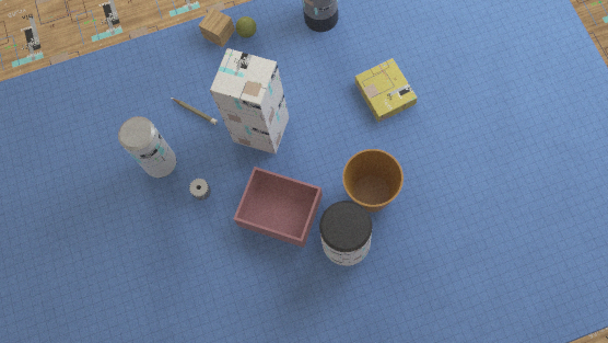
Which of the can at pixel 147,147 and the point at 249,34 is at the greater distance from the camera?
a: the point at 249,34
b: the can at pixel 147,147

a

What depth would a depth sensor at the camera report for the cup at pixel 373,179?
a: 496 millimetres
b: 1049 millimetres

b

Find the distance between the point at 4,198 and the camera.
a: 2012 millimetres
b: 1085 millimetres

b

From this vantage point, how far off is the point at 265,114?
a: 508 millimetres
b: 936 millimetres

b

Find the depth of the point at 328,195.
a: 1049 millimetres
b: 1763 millimetres
c: 2962 millimetres

a

Which lies at a shorter distance from the camera: the point at 572,100 or the point at 325,214?
a: the point at 325,214
b: the point at 572,100

a

Say the depth of the point at 340,158.
a: 1068 millimetres
b: 2212 millimetres
c: 516 millimetres
d: 249 millimetres

a

